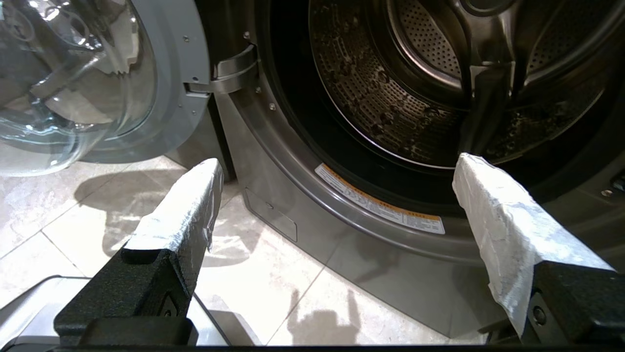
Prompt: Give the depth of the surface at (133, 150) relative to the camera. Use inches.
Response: 23.0 inches.

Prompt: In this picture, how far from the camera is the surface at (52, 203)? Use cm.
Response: 91.7 centimeters.

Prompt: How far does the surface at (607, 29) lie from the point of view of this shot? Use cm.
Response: 62.2 centimeters.

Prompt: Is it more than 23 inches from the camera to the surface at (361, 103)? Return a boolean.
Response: True

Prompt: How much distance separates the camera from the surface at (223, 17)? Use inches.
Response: 16.7 inches.

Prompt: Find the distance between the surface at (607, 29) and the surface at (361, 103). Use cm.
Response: 50.2 centimeters.

